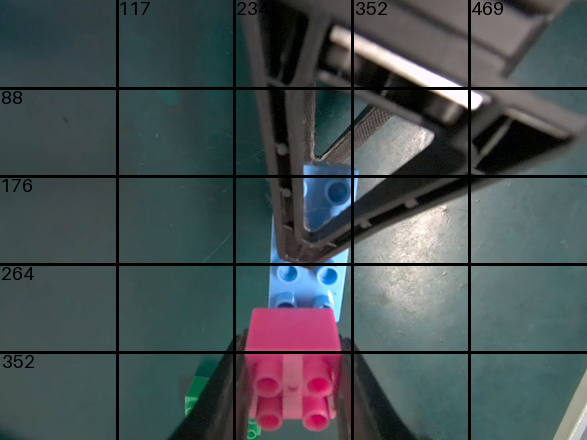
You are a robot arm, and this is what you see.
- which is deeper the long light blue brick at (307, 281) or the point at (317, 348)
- the long light blue brick at (307, 281)
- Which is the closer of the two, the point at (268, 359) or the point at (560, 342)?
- the point at (268, 359)
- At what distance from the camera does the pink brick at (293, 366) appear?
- 3.3 inches
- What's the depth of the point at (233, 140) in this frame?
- 6.2 inches
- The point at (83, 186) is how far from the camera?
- 6.6 inches
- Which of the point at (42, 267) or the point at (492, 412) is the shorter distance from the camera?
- the point at (42, 267)
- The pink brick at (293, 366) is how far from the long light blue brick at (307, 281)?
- 1.4 inches
